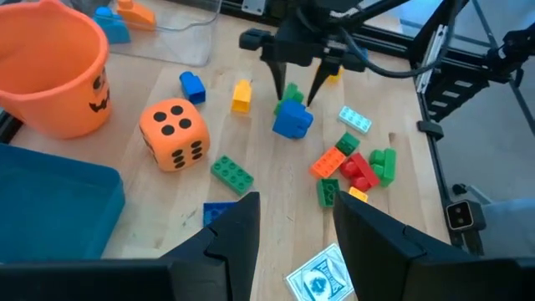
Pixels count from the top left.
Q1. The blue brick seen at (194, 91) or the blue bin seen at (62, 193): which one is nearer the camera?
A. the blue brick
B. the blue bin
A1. B.

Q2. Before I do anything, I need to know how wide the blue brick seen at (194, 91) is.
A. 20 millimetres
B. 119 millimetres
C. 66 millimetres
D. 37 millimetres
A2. D.

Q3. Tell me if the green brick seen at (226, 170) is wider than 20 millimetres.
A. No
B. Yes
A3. B.

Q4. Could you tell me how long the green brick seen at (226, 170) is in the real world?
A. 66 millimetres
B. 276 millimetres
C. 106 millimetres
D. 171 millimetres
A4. A.

